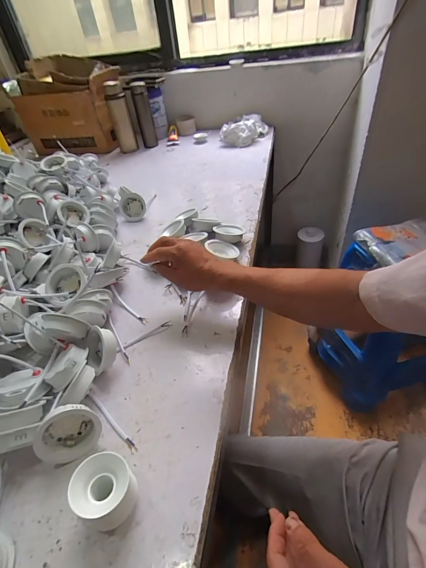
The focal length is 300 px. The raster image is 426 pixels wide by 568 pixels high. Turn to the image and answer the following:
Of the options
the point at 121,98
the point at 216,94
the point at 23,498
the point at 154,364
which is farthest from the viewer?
the point at 216,94

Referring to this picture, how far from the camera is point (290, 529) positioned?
303 mm

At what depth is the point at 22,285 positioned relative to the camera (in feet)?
1.899

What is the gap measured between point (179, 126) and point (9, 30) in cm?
86.0

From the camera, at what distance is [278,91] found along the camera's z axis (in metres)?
1.195

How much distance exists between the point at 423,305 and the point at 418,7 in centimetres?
92.5

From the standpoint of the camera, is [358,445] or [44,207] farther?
[44,207]

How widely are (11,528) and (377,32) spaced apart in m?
1.248

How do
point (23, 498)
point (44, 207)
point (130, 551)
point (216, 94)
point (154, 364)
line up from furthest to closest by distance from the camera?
point (216, 94)
point (44, 207)
point (154, 364)
point (23, 498)
point (130, 551)

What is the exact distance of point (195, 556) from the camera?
29.2 centimetres

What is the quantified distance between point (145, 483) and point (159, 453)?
3.4cm

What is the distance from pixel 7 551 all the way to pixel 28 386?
0.173 m

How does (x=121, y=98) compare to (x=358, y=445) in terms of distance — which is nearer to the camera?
(x=358, y=445)

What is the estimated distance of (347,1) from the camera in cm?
132.0

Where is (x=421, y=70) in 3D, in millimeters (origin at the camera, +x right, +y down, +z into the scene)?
(639, -657, 920)

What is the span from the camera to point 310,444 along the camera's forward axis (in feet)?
1.718

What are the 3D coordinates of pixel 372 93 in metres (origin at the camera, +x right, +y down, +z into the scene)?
(0.492, -0.587, 0.925)

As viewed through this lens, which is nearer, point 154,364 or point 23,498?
point 23,498

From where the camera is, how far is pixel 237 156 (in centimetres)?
109.3

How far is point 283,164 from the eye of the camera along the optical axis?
137.7 cm

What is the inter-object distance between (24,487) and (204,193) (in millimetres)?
748

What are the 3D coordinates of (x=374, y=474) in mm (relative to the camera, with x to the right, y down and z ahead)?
(228, 269, 423)

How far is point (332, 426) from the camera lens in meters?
1.075
